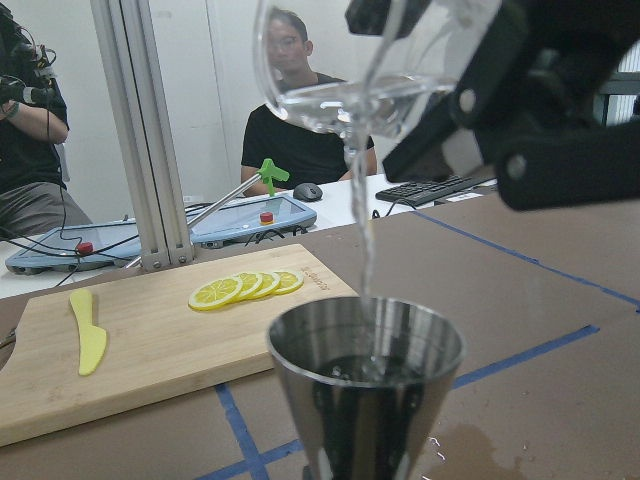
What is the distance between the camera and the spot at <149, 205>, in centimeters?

Around 58.6 cm.

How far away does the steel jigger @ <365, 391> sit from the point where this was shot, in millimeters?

Roughly 94 mm from the viewpoint.

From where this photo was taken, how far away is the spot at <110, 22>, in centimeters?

Its depth is about 51.3 cm.

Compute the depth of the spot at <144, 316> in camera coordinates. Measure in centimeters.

Roughly 46.6 cm from the viewpoint.

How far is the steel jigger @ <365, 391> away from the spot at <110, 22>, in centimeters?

My estimate is 55.6 cm.

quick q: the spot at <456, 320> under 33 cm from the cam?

No

